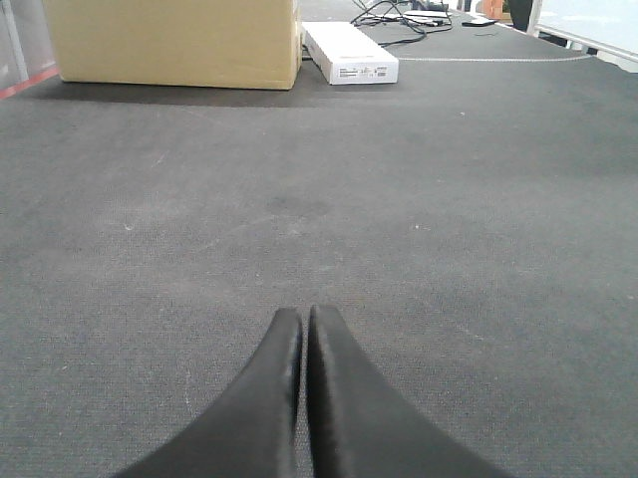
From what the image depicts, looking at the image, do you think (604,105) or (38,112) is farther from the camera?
(604,105)

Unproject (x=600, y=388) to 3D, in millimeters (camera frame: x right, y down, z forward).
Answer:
(182, 107, 310)

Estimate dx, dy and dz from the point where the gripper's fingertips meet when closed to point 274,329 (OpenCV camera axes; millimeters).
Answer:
(-7, -7, -19)

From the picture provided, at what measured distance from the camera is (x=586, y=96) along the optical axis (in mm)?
944

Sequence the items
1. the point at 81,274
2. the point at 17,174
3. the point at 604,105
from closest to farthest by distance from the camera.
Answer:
1. the point at 81,274
2. the point at 17,174
3. the point at 604,105

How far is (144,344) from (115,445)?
0.255 feet

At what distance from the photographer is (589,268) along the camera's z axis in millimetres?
428

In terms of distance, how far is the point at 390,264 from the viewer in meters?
0.430

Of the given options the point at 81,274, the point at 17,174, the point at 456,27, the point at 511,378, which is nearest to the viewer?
the point at 511,378

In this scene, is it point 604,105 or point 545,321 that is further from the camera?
point 604,105

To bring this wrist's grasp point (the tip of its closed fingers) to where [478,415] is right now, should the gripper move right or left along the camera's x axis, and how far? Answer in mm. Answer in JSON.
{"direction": "right", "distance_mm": 100}

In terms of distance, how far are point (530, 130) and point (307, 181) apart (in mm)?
397

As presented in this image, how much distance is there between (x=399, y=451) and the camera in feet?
0.209

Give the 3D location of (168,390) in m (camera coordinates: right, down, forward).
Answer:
(-0.085, 0.107, 0.306)

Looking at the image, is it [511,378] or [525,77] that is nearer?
[511,378]

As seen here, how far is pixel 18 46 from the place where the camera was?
0.932 m

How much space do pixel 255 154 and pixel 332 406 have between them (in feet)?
1.960

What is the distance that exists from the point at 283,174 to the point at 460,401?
36.4 cm

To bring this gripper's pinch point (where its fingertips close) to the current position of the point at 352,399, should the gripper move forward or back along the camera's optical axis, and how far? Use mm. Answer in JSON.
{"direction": "back", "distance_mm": 42}

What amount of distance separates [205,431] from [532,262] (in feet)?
1.391

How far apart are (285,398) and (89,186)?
0.549 m

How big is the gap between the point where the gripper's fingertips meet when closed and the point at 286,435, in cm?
5.1

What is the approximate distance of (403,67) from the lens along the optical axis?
3.840 feet

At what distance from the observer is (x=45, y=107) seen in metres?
0.841

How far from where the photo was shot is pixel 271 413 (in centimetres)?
7.3

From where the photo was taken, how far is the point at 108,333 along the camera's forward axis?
0.350 meters

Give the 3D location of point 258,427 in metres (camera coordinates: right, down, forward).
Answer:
(-0.007, 0.029, 0.069)
